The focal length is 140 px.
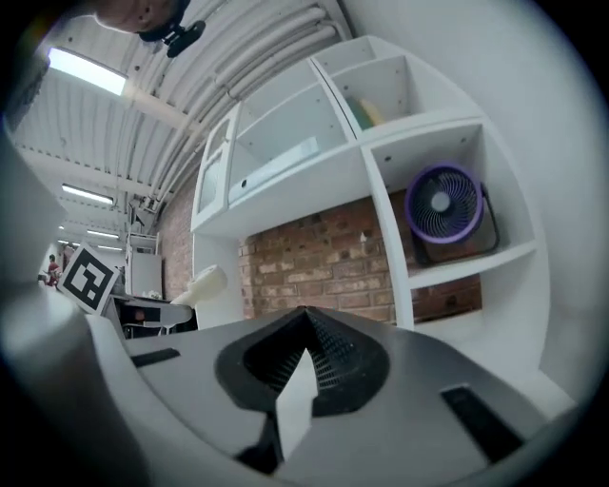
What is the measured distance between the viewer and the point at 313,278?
608mm

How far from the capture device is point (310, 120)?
0.47 m

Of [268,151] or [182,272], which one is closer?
[268,151]

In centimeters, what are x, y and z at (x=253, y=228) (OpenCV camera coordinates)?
(-23.5, -4.4, 64.0)

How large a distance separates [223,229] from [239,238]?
0.17m

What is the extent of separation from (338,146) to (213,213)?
1.444ft

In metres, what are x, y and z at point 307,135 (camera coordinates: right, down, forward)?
(0.013, -0.439, 0.541)

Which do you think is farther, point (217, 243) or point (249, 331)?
point (217, 243)

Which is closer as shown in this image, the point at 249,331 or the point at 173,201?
the point at 249,331

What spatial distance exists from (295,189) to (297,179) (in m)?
0.05

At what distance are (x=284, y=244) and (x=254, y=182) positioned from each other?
0.38 m

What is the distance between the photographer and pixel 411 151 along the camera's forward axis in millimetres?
233

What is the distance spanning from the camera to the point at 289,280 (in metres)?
0.66

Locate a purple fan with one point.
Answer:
(440, 207)

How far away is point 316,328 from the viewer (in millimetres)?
91

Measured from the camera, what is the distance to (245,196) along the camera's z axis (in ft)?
1.29

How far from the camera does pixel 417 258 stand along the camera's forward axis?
256 millimetres

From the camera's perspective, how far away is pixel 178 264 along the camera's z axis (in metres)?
1.48
